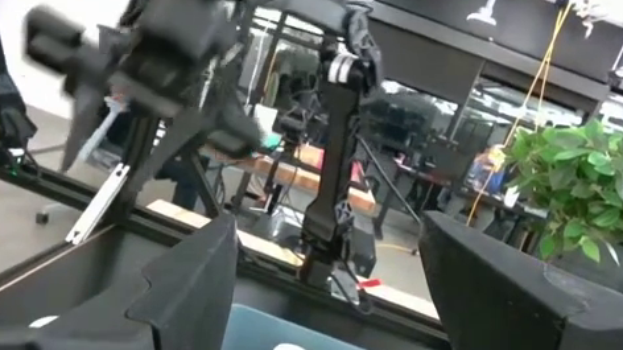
the blue bin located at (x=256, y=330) L/R of the jaws: Left
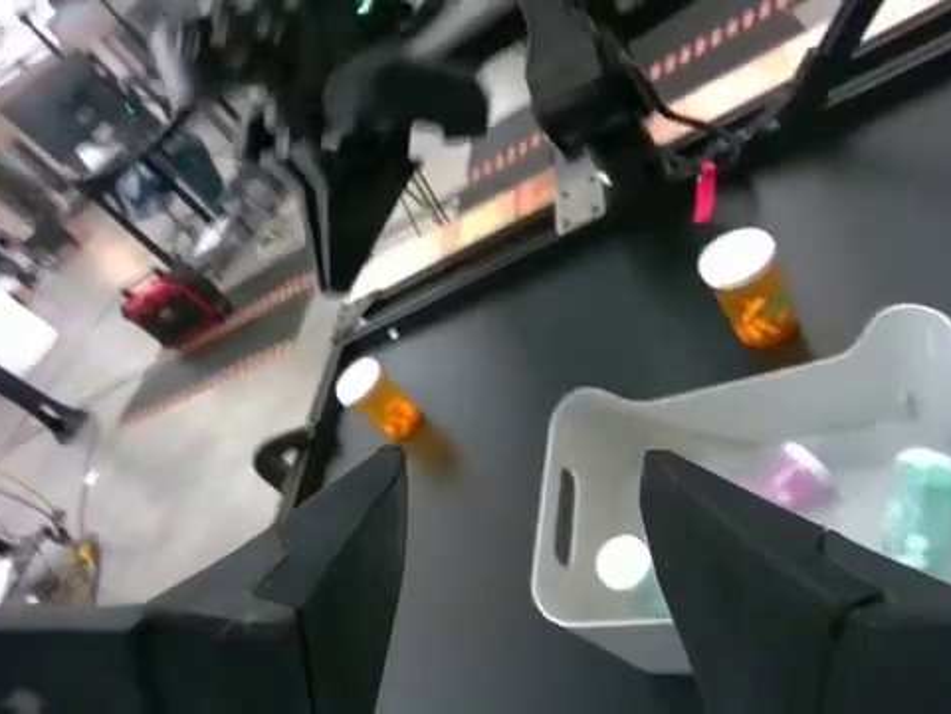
the small teal bottle located at (x=924, y=524) L/R of the jaws: Right
